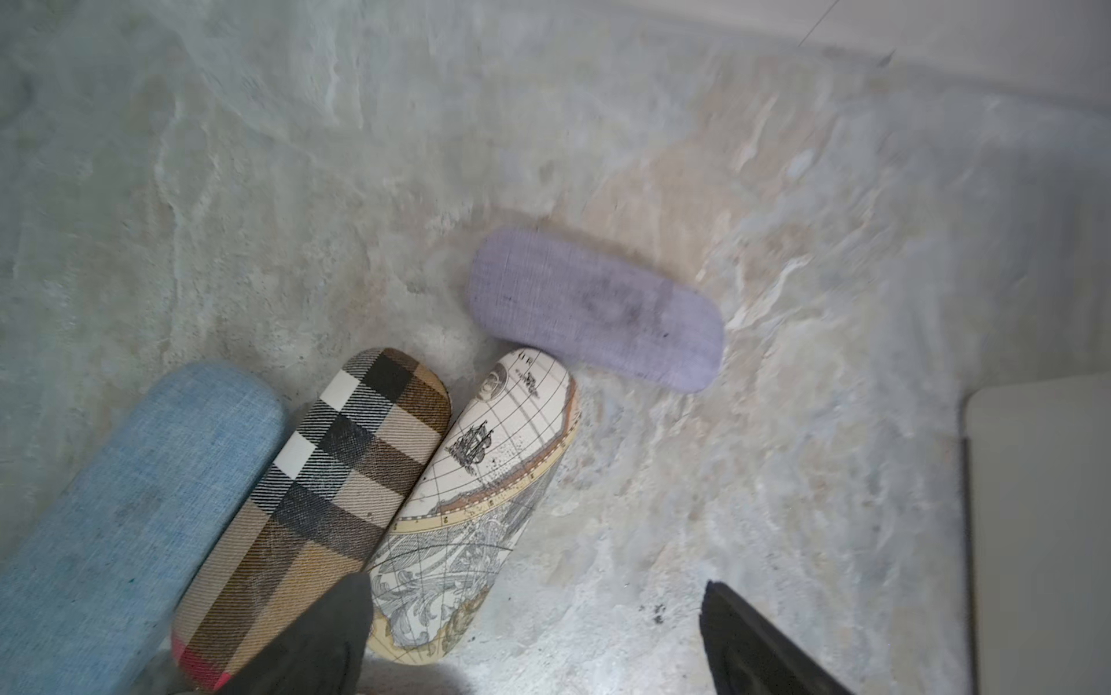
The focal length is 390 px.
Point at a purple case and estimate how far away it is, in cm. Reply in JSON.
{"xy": [561, 297], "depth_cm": 21.8}
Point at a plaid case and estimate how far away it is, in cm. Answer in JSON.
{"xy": [306, 529], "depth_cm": 17.4}
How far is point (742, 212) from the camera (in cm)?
29.2
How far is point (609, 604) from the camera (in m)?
0.234
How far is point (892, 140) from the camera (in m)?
0.337
